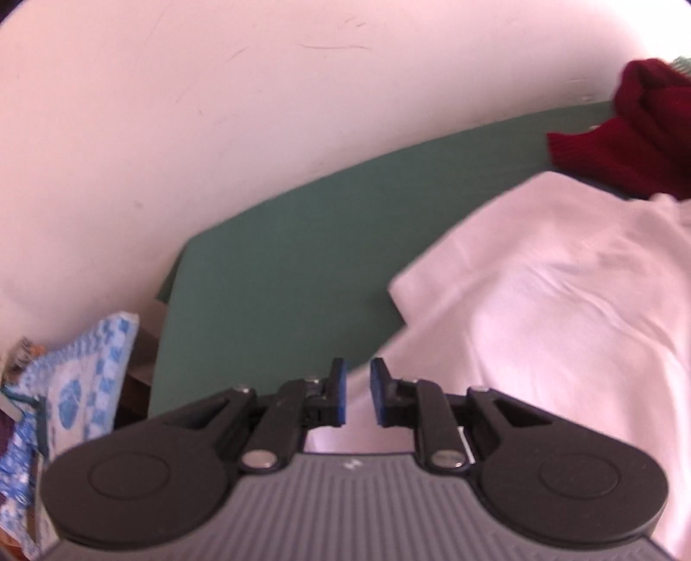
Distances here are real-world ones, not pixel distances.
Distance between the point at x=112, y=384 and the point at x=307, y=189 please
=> 34.1 centimeters
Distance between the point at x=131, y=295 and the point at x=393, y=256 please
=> 43.2 centimeters
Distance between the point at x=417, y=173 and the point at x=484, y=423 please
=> 26.5 centimeters
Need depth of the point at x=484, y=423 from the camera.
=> 8.1 centimeters
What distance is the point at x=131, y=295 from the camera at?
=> 42.4 centimeters
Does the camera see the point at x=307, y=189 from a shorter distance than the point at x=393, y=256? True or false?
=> False
